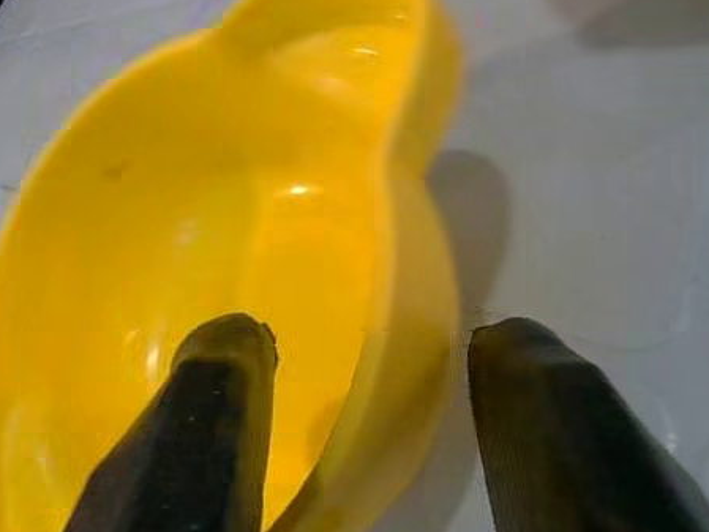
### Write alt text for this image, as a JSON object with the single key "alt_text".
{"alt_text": "Close-up of a glossy yellow dish on a light grey surface, with two dark gripper fingers straddling its rim."}

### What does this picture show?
Two dark gripper fingers are positioned on either side of the rim of a shiny yellow bowl-like dish on a pale grey surface.

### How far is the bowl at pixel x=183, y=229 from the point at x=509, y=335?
12.2 cm

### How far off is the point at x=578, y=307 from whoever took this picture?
13.0 cm

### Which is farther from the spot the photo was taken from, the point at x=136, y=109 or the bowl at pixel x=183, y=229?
the bowl at pixel x=183, y=229

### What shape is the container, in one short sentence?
It is rounded and hollow, with a smaller bulge at one end.

